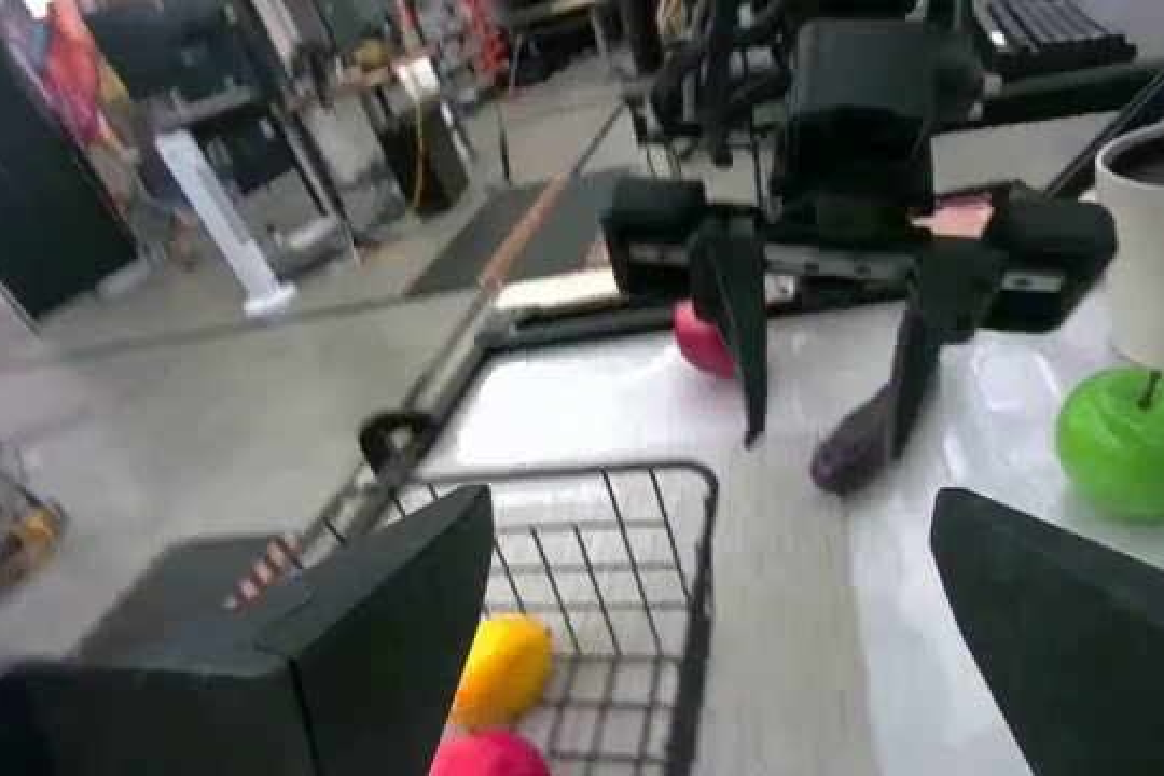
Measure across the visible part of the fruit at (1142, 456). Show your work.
True size: about 8.1 cm
Edge pixels: (1142, 369), (1142, 518)
Size in the image = 518 - 369 = 149 px
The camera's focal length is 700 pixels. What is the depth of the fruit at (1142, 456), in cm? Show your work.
Depth = focal length * true size / size in the image = 700 * 8.1 / 149 = 38.1 cm
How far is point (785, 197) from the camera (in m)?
0.27
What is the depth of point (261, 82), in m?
3.68
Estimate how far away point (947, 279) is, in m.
0.25
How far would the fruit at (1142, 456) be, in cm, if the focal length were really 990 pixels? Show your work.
Depth = focal length * true size / size in the image = 990 * 8.1 / 149 = 53.8 cm
